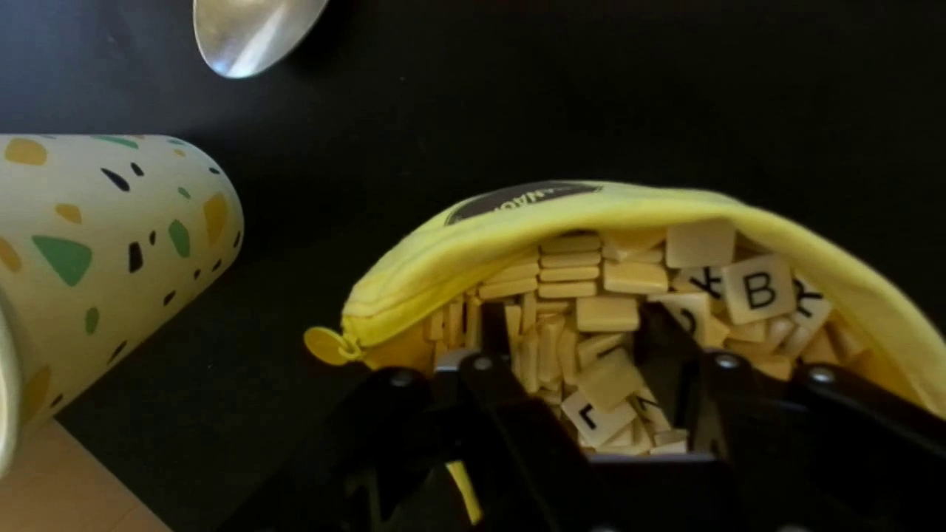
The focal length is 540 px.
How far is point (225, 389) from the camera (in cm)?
24.3
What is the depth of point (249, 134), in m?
0.20
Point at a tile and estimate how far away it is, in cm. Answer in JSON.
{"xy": [701, 242], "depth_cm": 15.2}
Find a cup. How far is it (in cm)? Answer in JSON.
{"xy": [123, 213], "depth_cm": 14.9}
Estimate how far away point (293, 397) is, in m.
0.24
